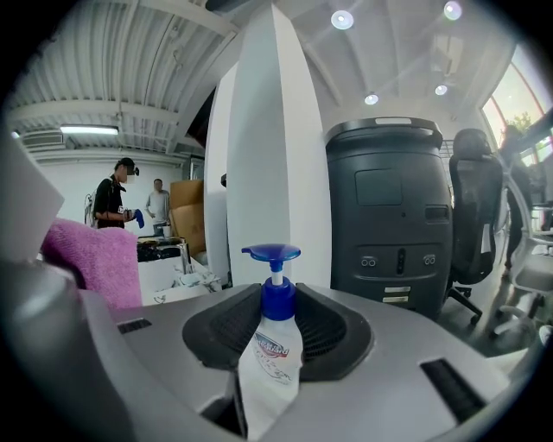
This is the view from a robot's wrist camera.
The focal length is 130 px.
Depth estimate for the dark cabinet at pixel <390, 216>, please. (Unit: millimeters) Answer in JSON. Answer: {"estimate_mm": 346}
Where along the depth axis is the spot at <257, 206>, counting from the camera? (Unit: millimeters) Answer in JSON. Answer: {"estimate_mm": 270}
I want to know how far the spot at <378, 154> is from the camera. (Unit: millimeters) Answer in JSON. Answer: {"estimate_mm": 351}
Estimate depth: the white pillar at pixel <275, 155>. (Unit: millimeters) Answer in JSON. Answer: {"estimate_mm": 232}
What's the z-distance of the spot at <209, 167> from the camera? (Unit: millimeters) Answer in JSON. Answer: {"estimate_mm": 1014}
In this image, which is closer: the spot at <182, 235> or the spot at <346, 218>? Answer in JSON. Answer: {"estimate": "spot at <346, 218>"}
